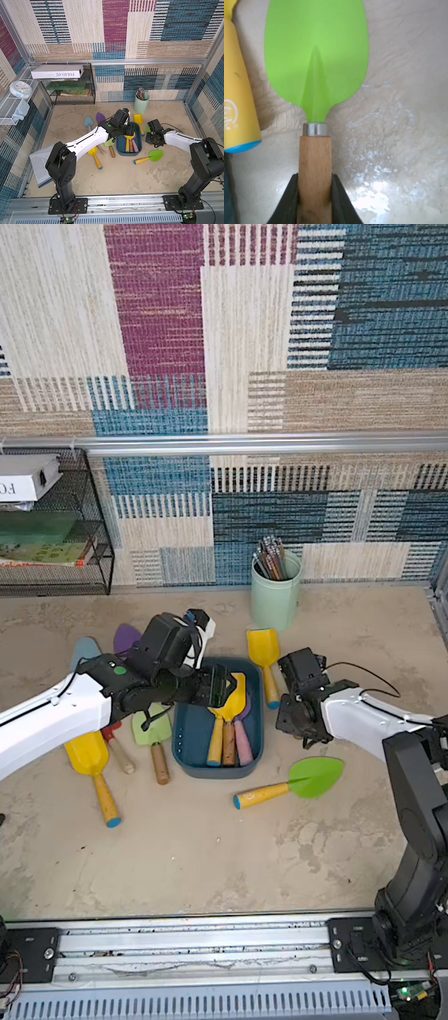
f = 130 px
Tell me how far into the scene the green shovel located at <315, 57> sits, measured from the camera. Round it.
10 centimetres
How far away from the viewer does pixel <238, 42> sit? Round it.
10 centimetres
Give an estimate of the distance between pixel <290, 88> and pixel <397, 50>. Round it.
10 centimetres
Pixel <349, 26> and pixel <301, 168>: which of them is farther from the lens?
Pixel <349, 26>
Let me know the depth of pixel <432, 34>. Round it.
12 centimetres
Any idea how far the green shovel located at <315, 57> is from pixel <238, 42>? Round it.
7 centimetres
